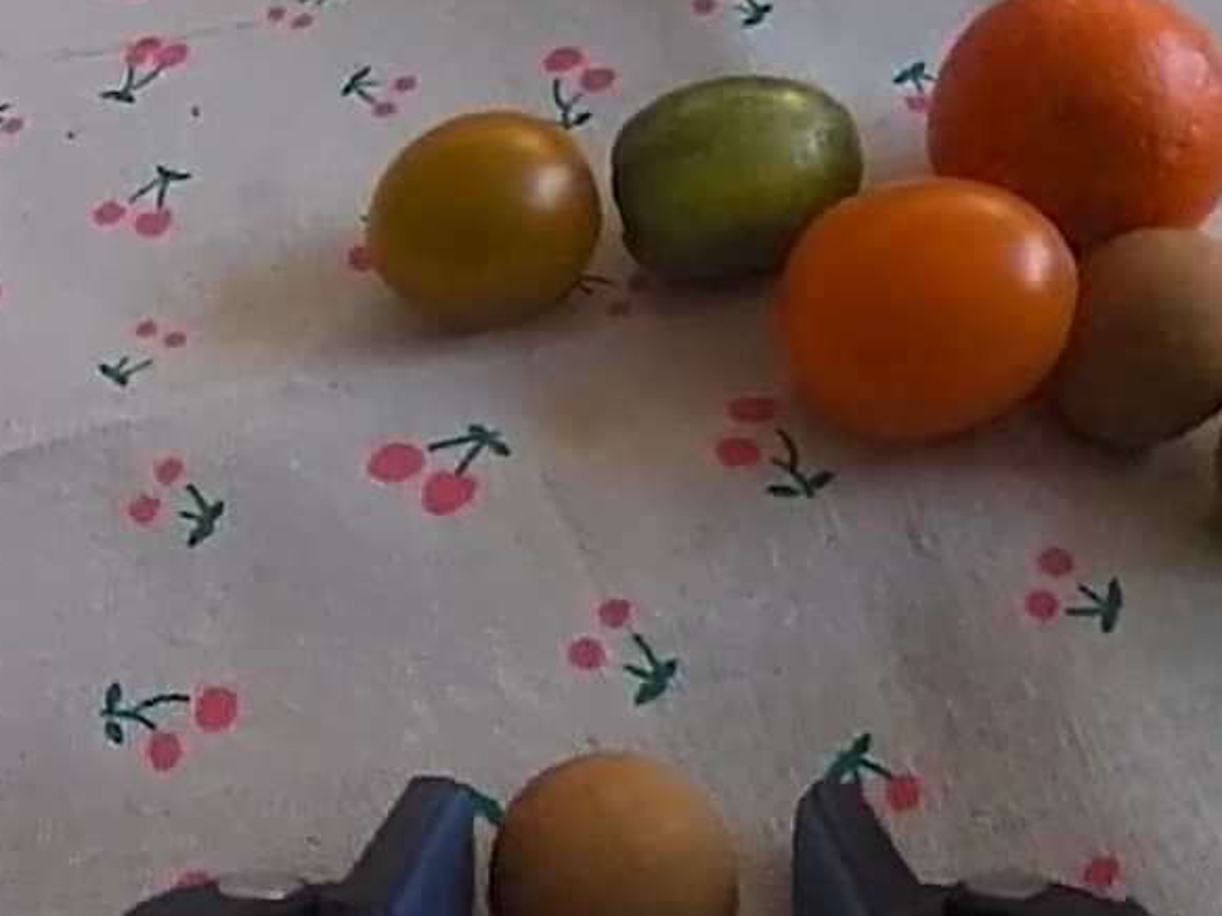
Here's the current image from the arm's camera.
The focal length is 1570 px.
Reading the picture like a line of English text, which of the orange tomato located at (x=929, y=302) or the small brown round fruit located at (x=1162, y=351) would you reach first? the orange tomato
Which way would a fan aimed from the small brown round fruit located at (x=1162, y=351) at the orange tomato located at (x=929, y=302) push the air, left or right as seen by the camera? left
